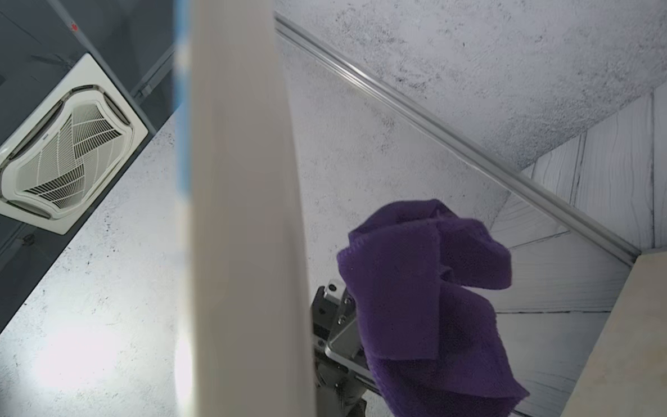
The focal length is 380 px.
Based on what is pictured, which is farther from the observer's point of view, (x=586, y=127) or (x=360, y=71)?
(x=360, y=71)

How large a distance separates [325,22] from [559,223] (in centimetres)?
61.1

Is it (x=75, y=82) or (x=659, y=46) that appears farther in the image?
(x=75, y=82)

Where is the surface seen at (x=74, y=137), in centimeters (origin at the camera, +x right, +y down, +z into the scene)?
(-130.3, -33.2, 170.7)

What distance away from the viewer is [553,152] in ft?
2.436

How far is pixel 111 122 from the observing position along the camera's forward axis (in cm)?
188.0

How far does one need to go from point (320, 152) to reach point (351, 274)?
1.833 ft

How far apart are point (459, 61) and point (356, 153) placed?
0.250 m

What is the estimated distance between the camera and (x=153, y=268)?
705 mm

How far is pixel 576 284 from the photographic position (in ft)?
2.745

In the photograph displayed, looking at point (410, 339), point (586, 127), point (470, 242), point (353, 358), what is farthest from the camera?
point (586, 127)

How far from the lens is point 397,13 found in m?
0.666

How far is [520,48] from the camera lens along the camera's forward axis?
0.606m

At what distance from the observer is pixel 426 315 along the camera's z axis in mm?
259

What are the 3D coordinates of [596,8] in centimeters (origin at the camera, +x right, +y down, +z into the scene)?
(31.9, -23.3, 50.9)

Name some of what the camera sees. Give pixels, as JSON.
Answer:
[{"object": "plate", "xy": [240, 178]}]

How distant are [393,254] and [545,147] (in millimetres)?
599

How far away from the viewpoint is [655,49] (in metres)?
0.518
